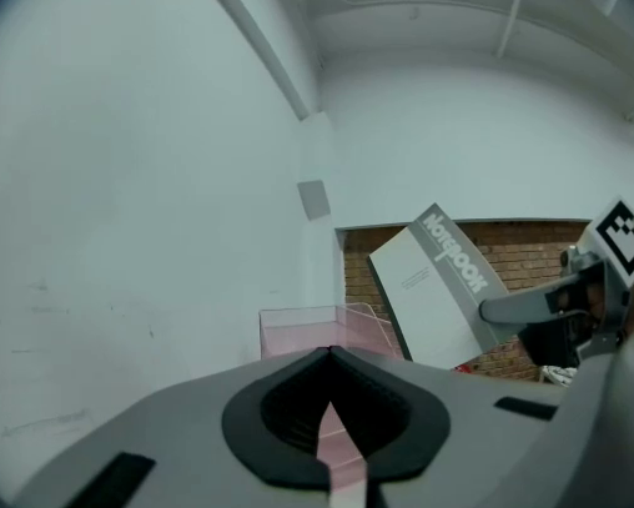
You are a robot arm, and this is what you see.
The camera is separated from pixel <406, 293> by 22.1 cm.
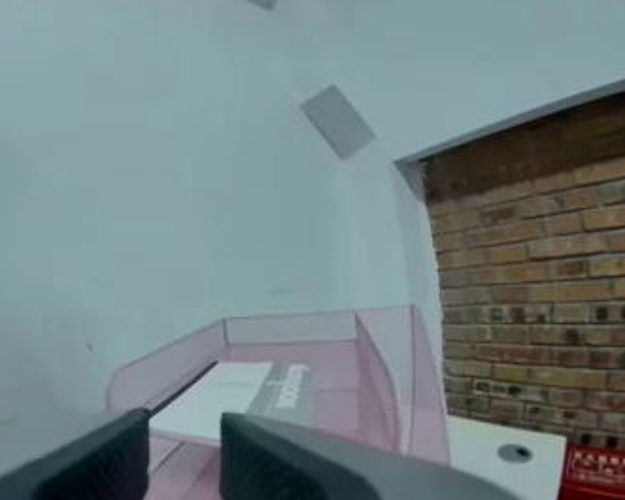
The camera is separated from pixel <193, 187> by 57.8 cm.
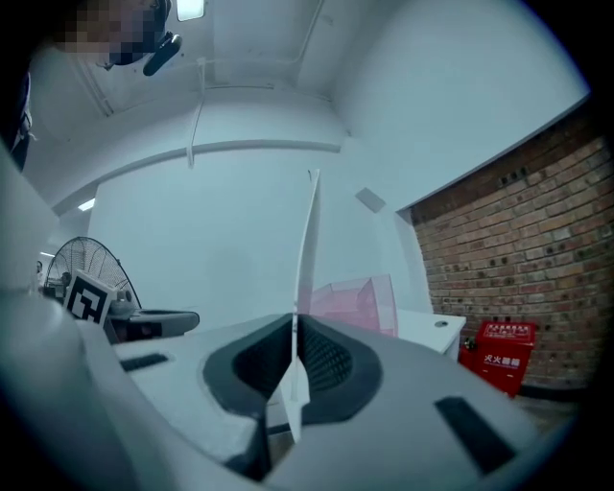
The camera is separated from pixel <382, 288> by 60.9 cm.
